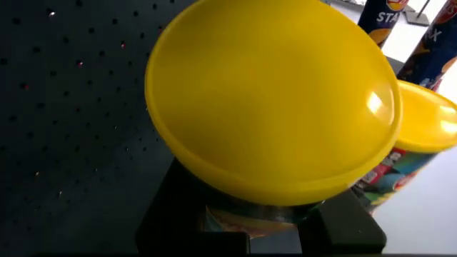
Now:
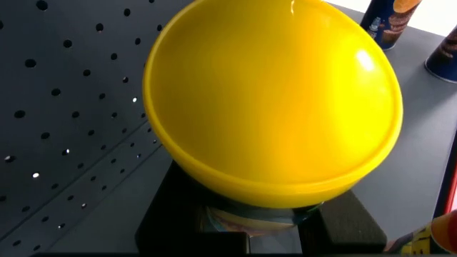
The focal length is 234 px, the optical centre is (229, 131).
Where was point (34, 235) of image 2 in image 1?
[115, 162]
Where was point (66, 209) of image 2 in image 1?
[133, 150]
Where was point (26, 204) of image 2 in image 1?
[116, 139]
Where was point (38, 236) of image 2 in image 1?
[116, 164]
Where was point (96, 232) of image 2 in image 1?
[149, 168]
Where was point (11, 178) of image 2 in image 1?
[114, 120]
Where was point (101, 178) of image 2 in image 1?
[156, 134]
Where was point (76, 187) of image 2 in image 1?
[142, 136]
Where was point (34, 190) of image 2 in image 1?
[122, 132]
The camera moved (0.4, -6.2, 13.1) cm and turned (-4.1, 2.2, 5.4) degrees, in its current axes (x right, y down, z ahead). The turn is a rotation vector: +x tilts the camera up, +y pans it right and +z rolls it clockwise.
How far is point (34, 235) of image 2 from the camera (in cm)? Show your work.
Same point in image 1: (115, 162)
Lens distortion: small
Corrected for the turn = (115, 162) rotated by (4.1, -2.2, -5.4) degrees = (107, 157)
Disparity in y = 157 - 235 = -78 px
Pixels from centre = 157 - 131 = 26 px
Depth = (focal length * move down - pixels from centre * move ahead) / disparity = (234 * (-6.2) - 26 * 13.1) / (-78) = (-1450.8 - 340.6) / (-78) = -1791.4 / (-78) = 23.0 cm
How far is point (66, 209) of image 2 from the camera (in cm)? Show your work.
Same point in image 1: (133, 150)
Lens distortion: small
Corrected for the turn = (133, 150) rotated by (4.1, -2.2, -5.4) degrees = (124, 143)
Disparity in y = 143 - 209 = -66 px
Pixels from centre = 143 - 131 = 12 px
Depth = (focal length * move down - pixels from centre * move ahead) / disparity = (234 * (-6.2) - 12 * 13.1) / (-66) = (-1450.8 - 157.2) / (-66) = -1608 / (-66) = 24.4 cm
